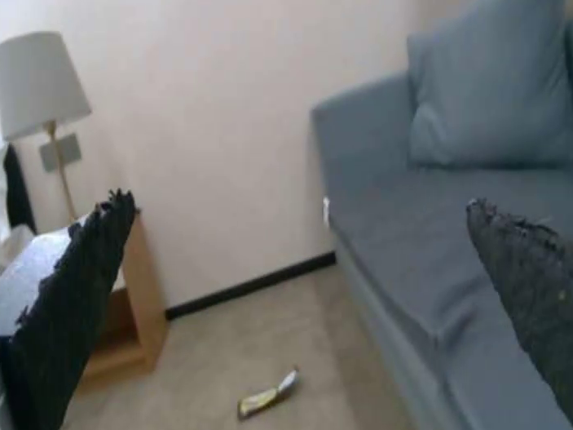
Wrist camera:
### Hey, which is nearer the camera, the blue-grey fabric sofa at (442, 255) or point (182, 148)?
The blue-grey fabric sofa at (442, 255)

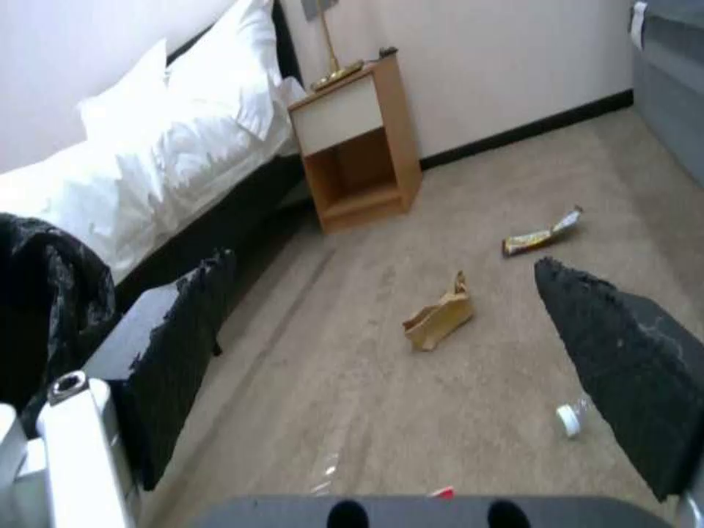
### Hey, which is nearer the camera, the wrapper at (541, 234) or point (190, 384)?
Point (190, 384)

